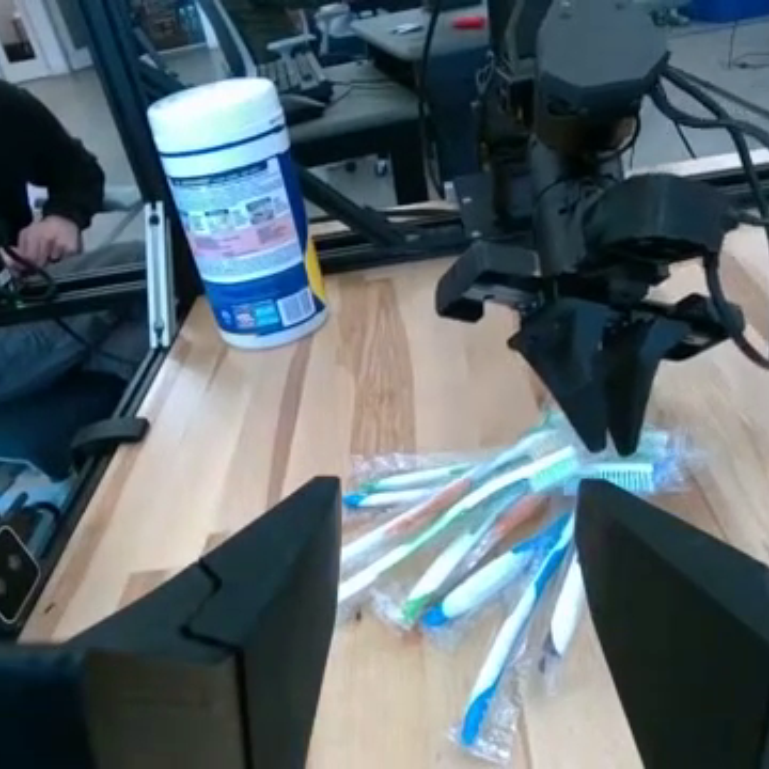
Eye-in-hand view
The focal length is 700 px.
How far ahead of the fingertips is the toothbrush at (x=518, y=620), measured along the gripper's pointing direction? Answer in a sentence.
Projected onto the approach axis, the distance from the fingertips to the toothbrush at (x=518, y=620) comes to 7.0 inches.
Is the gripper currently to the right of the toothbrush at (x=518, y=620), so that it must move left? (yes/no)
No.
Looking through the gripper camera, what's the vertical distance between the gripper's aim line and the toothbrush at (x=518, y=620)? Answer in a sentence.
The up/down move of the end effector in its own frame that lines it up with the toothbrush at (x=518, y=620) is 6.5 inches down.
